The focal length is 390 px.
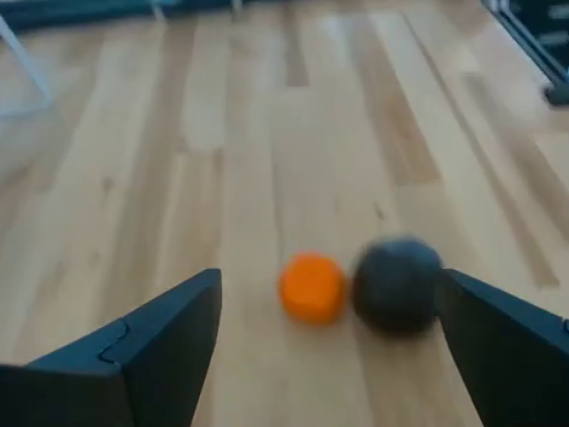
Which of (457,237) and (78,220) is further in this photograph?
(78,220)

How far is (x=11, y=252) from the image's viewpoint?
1.019ft

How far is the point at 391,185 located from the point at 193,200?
0.526ft

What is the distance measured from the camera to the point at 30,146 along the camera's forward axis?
1.289 ft

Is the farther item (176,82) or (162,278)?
(176,82)

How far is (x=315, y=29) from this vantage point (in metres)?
0.481

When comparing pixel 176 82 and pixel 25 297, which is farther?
pixel 176 82

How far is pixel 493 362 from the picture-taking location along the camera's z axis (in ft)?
0.258

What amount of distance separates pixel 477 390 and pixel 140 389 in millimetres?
71

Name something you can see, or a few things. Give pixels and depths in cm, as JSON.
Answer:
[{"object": "small orange fruit", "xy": [312, 288], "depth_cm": 22.7}, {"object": "near-black fruit", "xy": [397, 285], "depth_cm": 20.3}]

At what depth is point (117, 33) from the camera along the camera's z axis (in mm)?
531

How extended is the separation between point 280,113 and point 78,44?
325 mm

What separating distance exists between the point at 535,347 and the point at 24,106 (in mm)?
514

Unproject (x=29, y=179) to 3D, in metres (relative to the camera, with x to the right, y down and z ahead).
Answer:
(-0.232, -0.031, 0.363)

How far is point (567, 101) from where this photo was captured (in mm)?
341

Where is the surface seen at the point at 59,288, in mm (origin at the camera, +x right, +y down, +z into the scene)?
(-161, 54, 284)

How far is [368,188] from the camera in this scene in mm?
310

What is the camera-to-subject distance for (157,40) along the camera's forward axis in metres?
0.504
